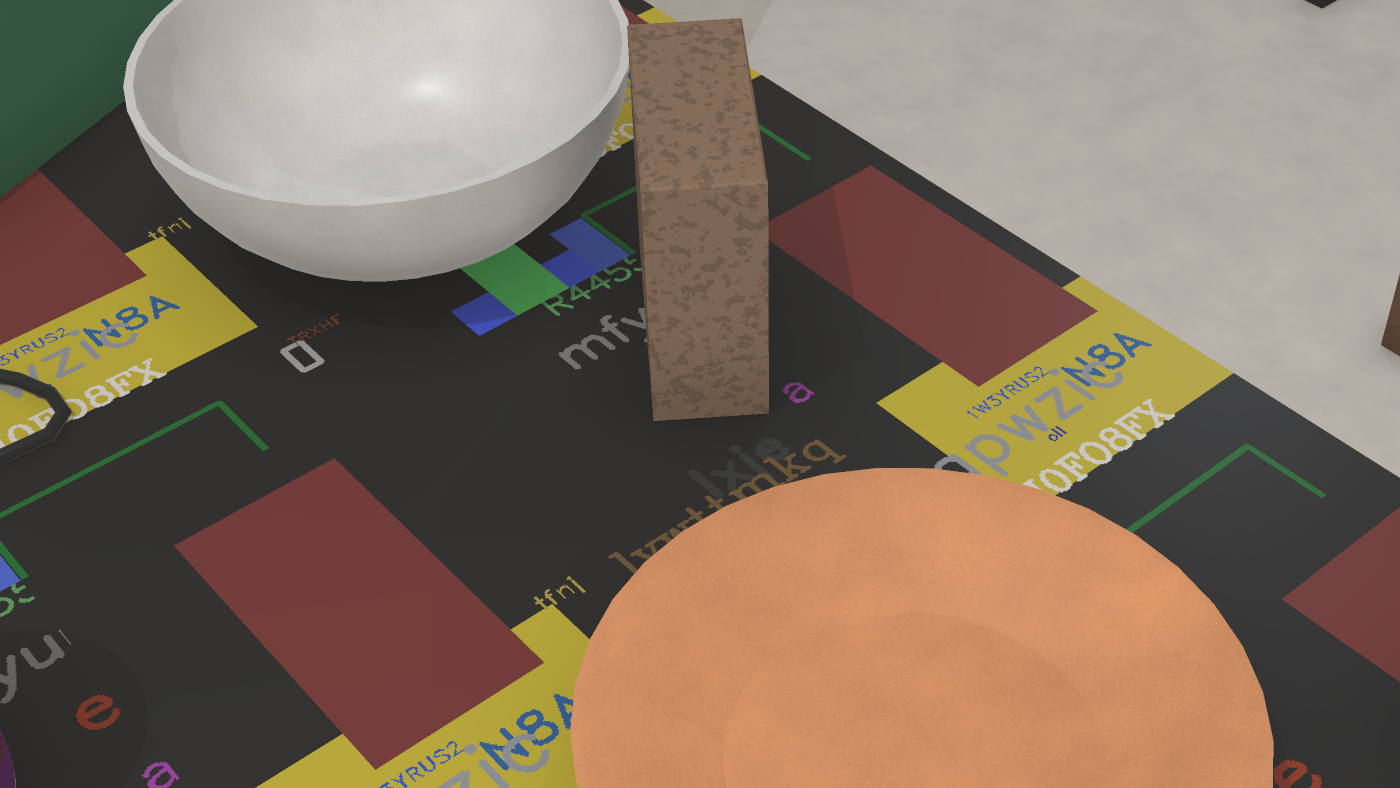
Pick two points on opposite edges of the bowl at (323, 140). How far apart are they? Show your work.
Real size ≈ 14.3 cm
Edges: (141, 140), (608, 140)
Size in pixels = 608 - 141 = 467 px
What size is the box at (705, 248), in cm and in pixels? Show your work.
Real size ≈ 11.9 cm
Edges: (692, 21), (715, 416)
Size in pixels = √((715 - 692)² + (416 - 21)²) = 396 px
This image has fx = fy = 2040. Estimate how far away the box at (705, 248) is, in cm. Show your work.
Distance = focal length · real size / size in pixels = 2040 · 11.9 / 396 = 61.3 cm
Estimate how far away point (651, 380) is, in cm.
60.6
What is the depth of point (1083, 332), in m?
0.644
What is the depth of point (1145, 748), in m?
0.513
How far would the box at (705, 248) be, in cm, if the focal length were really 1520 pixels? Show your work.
Distance = focal length · real size / size in pixels = 1520 · 11.9 / 396 = 45.7 cm
